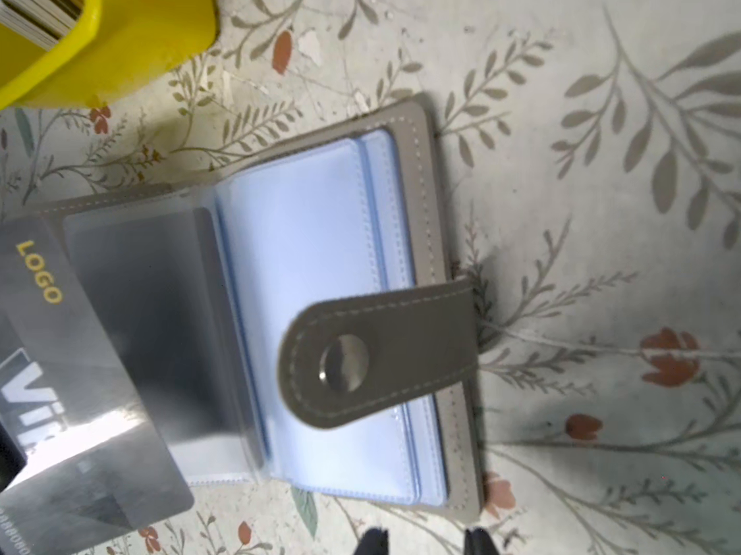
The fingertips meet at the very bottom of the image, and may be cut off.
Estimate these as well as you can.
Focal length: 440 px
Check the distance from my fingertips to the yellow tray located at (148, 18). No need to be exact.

143 millimetres.

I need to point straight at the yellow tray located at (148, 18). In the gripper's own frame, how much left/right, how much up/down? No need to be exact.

Left by 73 millimetres and up by 97 millimetres.

